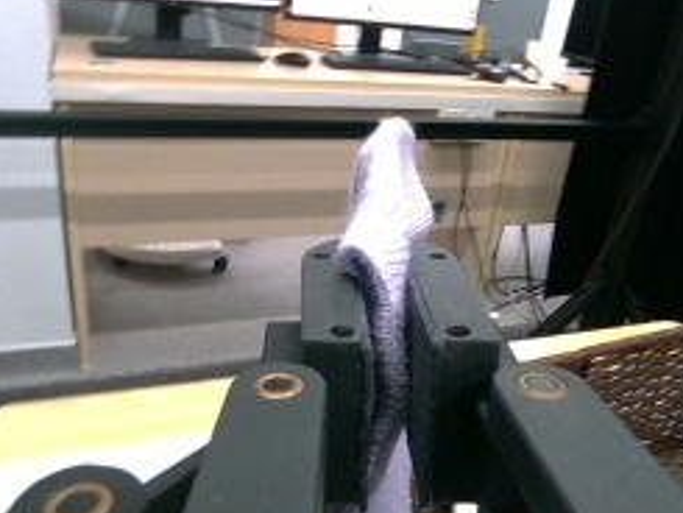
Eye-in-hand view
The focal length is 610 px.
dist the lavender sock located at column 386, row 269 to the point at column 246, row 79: 138 cm.
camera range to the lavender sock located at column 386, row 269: 10 cm.
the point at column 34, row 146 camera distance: 125 cm.
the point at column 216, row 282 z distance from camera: 198 cm.
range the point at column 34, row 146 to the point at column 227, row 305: 78 cm.
